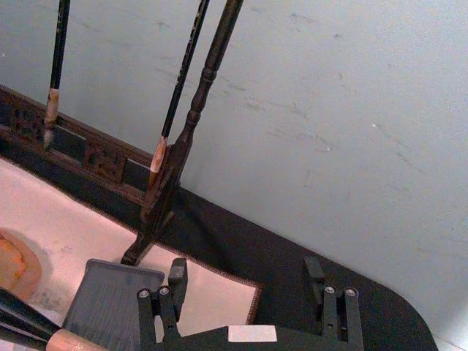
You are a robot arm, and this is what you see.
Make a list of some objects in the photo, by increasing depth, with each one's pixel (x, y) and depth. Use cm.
- calligraphy brush: [21, 324], 16.7 cm
- dark gray tray: [103, 311], 20.0 cm
- orange round dish: [20, 272], 23.4 cm
- calligraphy brush: [156, 164], 27.9 cm
- calligraphy brush: [50, 121], 28.9 cm
- beige felt mat: [63, 232], 30.5 cm

